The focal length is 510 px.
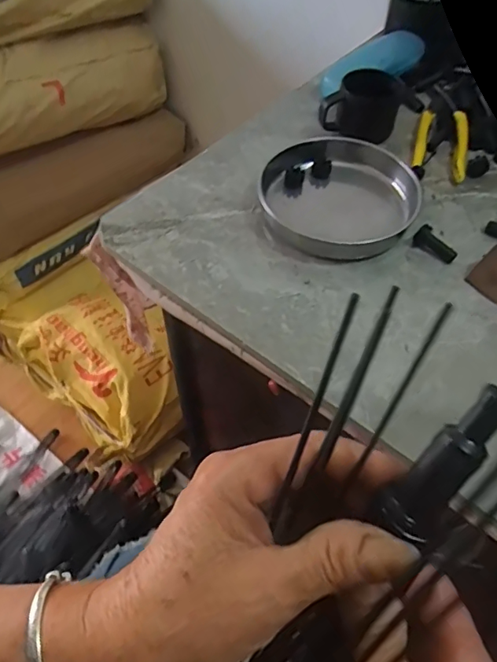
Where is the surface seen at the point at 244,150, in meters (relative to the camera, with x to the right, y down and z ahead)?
(-0.004, -0.186, 0.524)

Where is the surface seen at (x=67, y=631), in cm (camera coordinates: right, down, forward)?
(-6.9, 11.4, 19.3)

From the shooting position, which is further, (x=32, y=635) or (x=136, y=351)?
(x=136, y=351)

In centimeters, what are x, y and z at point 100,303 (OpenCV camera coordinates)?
(-31.7, -6.0, 109.1)

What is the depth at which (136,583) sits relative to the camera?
19.0 cm

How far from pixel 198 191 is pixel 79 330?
0.679 metres

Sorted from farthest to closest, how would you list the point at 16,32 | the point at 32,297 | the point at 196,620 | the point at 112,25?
1. the point at 32,297
2. the point at 112,25
3. the point at 16,32
4. the point at 196,620

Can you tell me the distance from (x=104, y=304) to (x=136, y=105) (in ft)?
1.493

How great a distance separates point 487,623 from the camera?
0.886 metres

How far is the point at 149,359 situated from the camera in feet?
3.385

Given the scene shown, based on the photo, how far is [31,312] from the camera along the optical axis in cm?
122.8

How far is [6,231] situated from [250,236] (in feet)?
2.699

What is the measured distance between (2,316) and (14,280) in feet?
0.437

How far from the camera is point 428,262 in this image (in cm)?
43.9

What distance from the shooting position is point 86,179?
1.140 meters

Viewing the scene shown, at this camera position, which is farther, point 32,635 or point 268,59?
point 268,59

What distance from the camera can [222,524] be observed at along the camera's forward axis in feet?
0.620

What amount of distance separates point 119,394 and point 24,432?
0.339 meters

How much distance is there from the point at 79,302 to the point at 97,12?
59.8 cm

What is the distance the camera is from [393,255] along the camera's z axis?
443 millimetres

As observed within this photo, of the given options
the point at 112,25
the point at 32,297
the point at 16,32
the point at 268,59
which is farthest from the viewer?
the point at 268,59

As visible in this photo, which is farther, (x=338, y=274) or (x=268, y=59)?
(x=268, y=59)

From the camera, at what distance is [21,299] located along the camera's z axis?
3.903 feet
